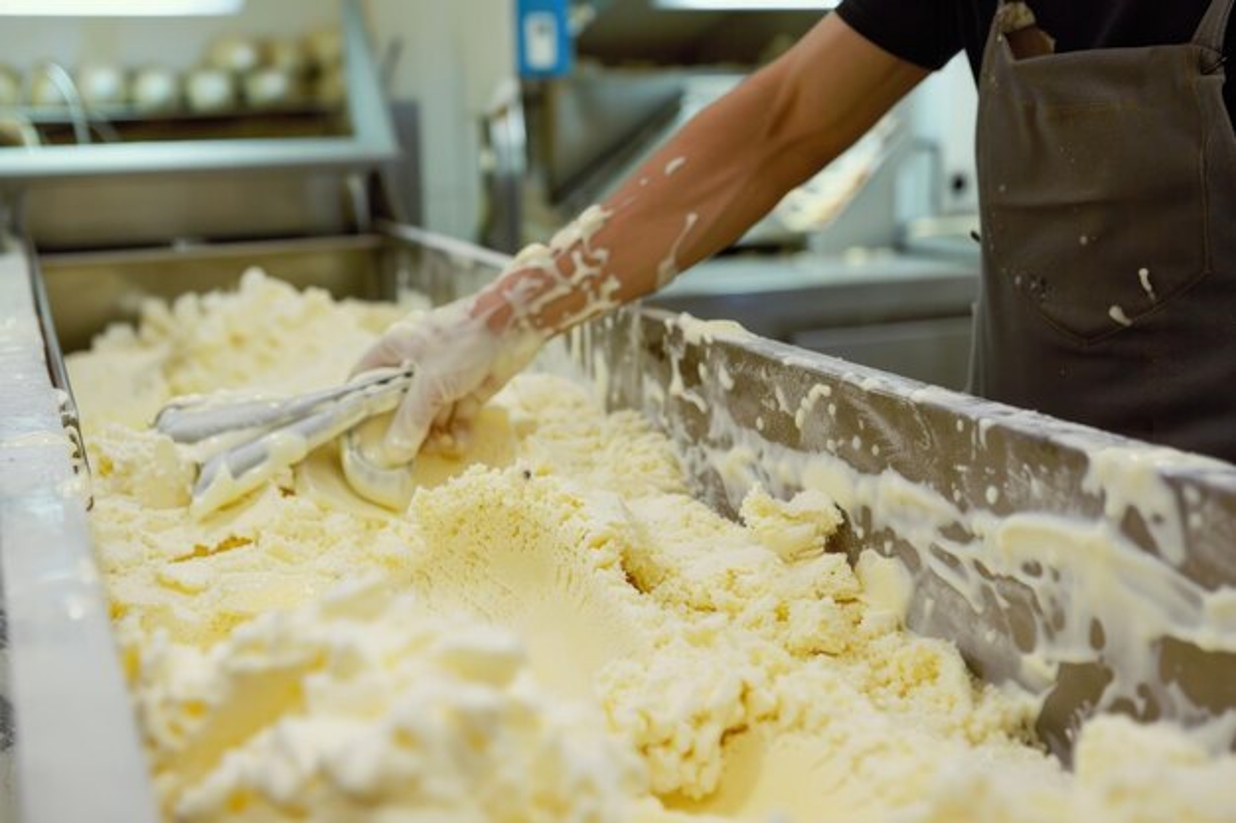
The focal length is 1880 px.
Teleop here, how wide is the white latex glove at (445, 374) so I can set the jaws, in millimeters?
95 mm
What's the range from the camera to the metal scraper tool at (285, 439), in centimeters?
145 cm
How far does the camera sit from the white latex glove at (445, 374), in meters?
1.50 m
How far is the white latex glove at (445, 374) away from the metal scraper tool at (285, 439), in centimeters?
14 cm
